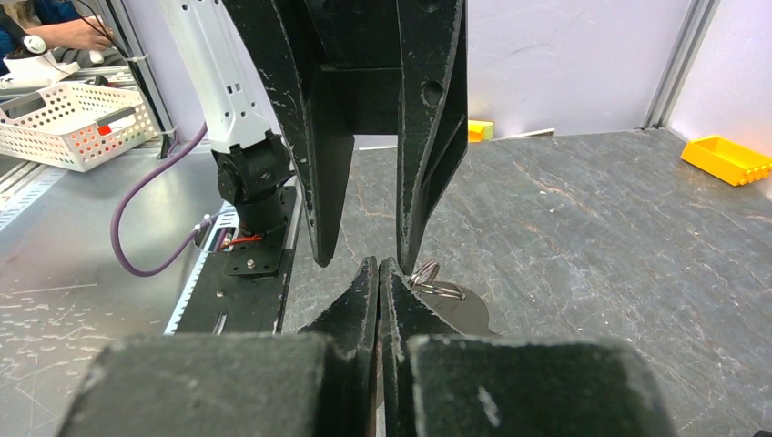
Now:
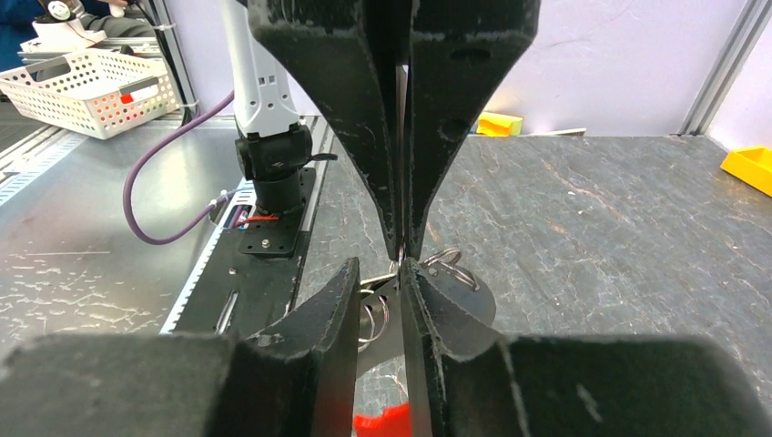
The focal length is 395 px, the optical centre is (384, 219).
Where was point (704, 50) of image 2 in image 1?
[657, 48]
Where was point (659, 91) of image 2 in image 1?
[620, 88]
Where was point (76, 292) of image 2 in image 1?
[66, 327]
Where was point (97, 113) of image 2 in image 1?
[76, 146]
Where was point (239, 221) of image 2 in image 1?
[224, 244]
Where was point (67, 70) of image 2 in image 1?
[42, 105]
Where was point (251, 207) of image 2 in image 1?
[235, 229]
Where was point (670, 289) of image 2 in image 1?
[638, 277]
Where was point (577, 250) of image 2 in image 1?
[550, 248]
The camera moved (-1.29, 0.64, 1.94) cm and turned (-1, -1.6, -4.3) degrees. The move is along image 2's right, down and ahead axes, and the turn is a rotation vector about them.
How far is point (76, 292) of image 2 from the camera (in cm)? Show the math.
Match in image 1: (66, 327)
Lens distortion: small
Without the rotation = (66, 327) rotated by (1, 1.6, 4.3) degrees = (78, 294)
Disparity in x = 78 - 76 = 2 px, too small to triangulate
Depth ≈ 44.8 cm
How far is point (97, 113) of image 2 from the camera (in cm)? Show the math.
Match in image 1: (76, 146)
Lens distortion: small
Without the rotation = (76, 146) rotated by (1, 1.6, 4.3) degrees = (99, 118)
Disparity in y = 118 - 113 = 5 px, too small to triangulate
Depth ≈ 70.2 cm
